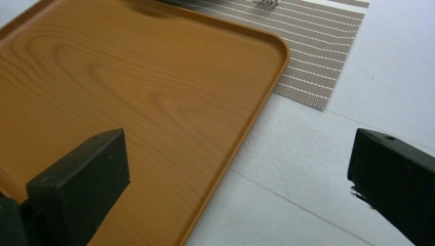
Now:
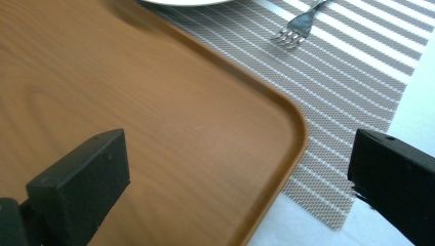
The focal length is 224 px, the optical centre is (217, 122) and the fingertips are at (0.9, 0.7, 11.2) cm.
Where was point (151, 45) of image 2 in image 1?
[169, 25]
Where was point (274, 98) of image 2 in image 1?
[263, 39]
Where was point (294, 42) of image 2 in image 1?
[274, 3]
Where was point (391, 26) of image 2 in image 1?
out of view
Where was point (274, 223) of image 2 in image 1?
[275, 114]
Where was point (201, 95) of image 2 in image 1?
[210, 47]
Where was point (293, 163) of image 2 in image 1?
[278, 75]
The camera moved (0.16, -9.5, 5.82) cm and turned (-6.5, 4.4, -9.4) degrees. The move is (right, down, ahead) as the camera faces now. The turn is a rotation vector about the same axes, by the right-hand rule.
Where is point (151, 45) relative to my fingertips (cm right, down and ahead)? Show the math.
Match in image 1: (169, 25)
Lens distortion: small
Without the rotation = (169, 25) rotated by (6.5, -4.4, 9.4) degrees = (167, -18)
Disparity in y = -18 − 45 = -63 px
Pixels from centre = -18 − 122 = -140 px
Depth = (focal length × move down − pixels from centre × move ahead) ÷ disparity = (224 × (-9.5) − (-140) × 5.82) ÷ (-63) = (-2128 − (-814.8)) ÷ (-63) = -1313.2 ÷ (-63) = 20.8 cm
Right of the camera = (x − centre x) × depth ÷ focal length = (151 − 217) × 20.8 ÷ 224 = -6.1 cm
Down from the camera = (y − centre y) × depth ÷ focal length = (45 − 122) × 20.8 ÷ 224 = -7.2 cm
From the fingertips = (right, down, depth) − fingertips = (-6.1, -7.2, 20.8) − (0.9, 0.7, 11.2) = (-7.0, -7.9, 9.6) cm
Between the fingers? no
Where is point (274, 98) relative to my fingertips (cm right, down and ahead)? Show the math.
Match in image 1: (263, 39)
Lens distortion: small
Without the rotation = (263, 39) rotated by (6.5, -4.4, 9.4) degrees = (263, 18)
Disparity in y = 18 − 98 = -80 px
Pixels from centre = 18 − 122 = -104 px
Depth = (focal length × move down − pixels from centre × move ahead) ÷ disparity = (224 × (-9.5) − (-104) × 5.82) ÷ (-80) = (-2128 − (-605.28)) ÷ (-80) = -1522.72 ÷ (-80) = 19.0 cm
Right of the camera = (x − centre x) × depth ÷ focal length = (274 − 217) × 19.0 ÷ 224 = 4.8 cm
Down from the camera = (y − centre y) × depth ÷ focal length = (98 − 122) × 19.0 ÷ 224 = -2.0 cm
From the fingertips = (right, down, depth) − fingertips = (4.8, -2.0, 19.0) − (0.9, 0.7, 11.2) = (3.9, -2.7, 7.8) cm
Between the fingers? no
